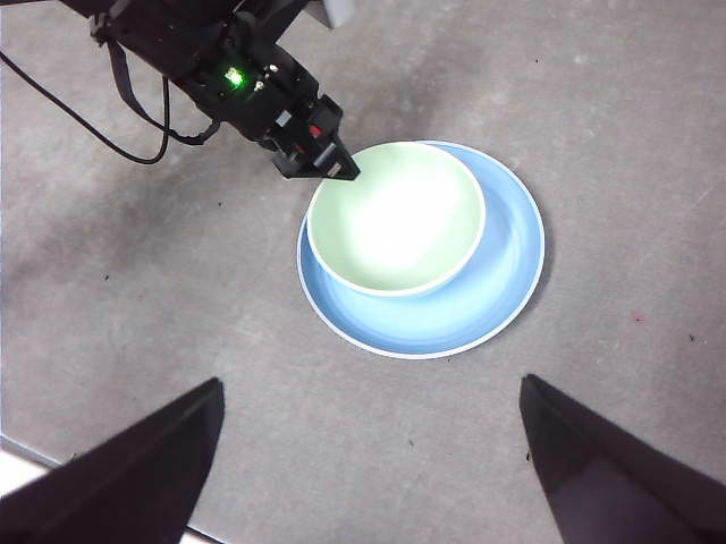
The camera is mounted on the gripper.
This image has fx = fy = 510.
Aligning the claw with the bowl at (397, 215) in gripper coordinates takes 2.2 cm right and 4.3 cm down.
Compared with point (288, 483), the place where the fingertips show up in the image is higher.
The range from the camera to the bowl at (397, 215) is 44.0 cm.
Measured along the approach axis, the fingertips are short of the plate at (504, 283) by 27.5 cm.
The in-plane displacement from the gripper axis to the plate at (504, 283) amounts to 10.6 cm right and 8.7 cm down.
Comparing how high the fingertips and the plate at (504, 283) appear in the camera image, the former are lower.
